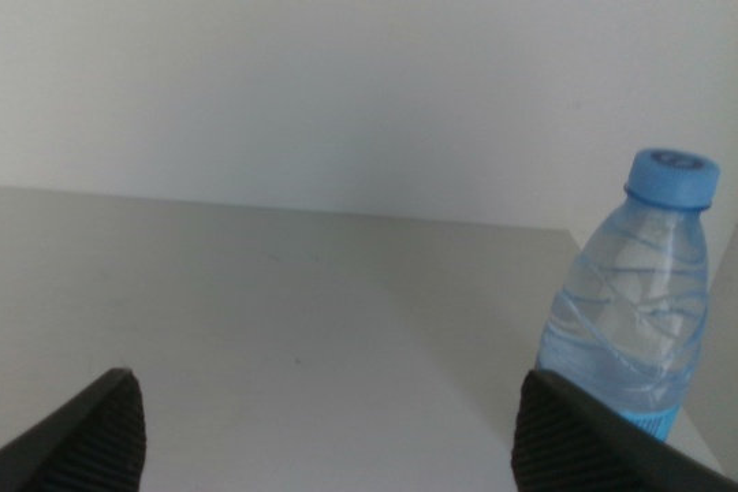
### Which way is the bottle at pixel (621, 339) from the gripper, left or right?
right

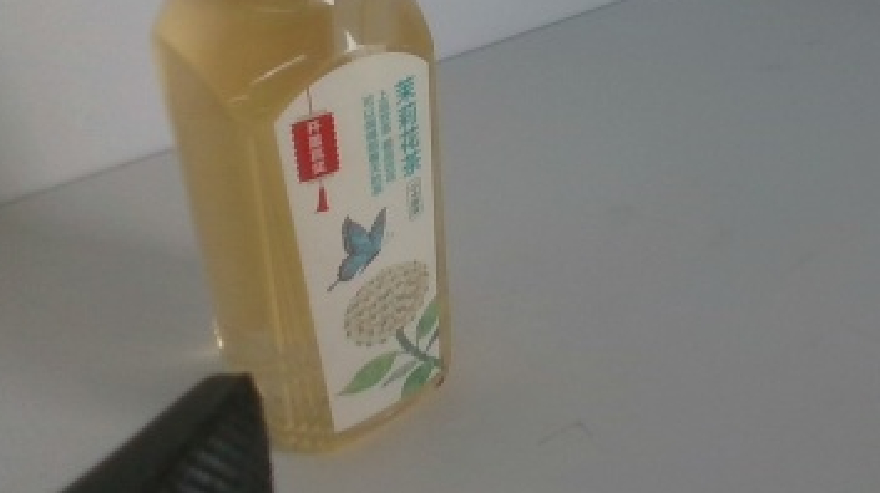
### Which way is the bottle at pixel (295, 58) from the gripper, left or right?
left

